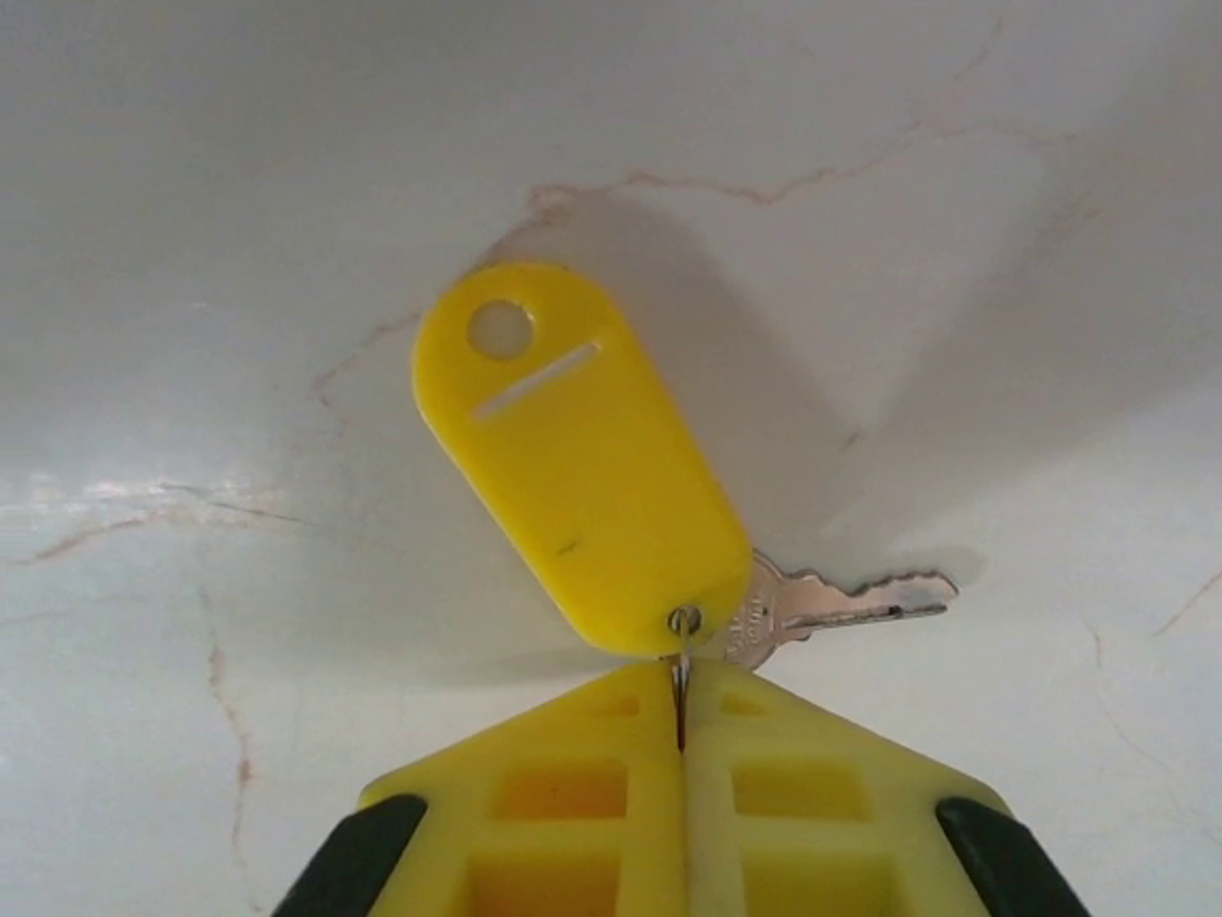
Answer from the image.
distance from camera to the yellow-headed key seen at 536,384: 82 mm
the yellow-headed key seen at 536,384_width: 22 mm
